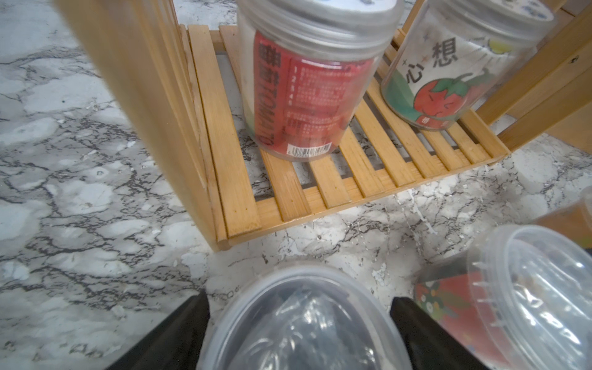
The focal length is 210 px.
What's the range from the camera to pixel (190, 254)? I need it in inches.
5.1in
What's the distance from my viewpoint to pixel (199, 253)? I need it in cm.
13.1cm
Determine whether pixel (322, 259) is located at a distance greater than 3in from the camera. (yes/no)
Yes
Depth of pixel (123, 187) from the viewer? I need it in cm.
14.1cm
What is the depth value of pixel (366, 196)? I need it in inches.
6.0in
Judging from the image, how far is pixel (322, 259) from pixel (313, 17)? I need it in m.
0.127m
